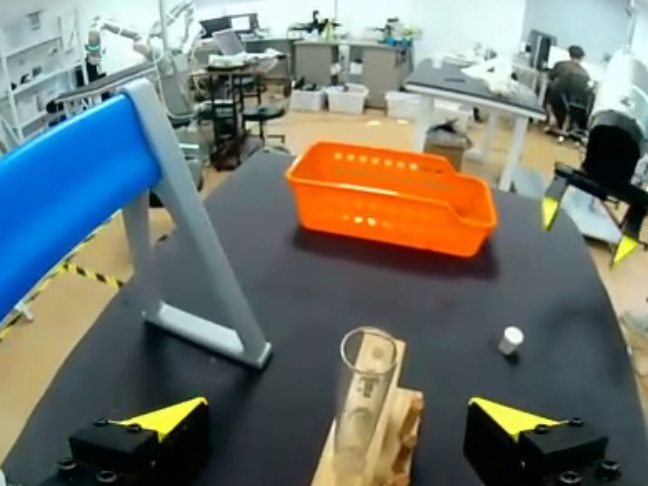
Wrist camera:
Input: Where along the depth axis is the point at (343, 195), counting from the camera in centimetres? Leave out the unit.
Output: 46.5
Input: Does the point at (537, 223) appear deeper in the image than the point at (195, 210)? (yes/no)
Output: Yes.
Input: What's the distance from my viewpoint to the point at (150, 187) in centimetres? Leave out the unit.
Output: 22.3
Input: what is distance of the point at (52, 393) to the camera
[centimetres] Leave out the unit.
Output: 28.8
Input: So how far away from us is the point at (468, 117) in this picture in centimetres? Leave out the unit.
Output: 278.6
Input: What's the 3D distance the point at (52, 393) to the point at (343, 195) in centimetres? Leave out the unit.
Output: 44.4
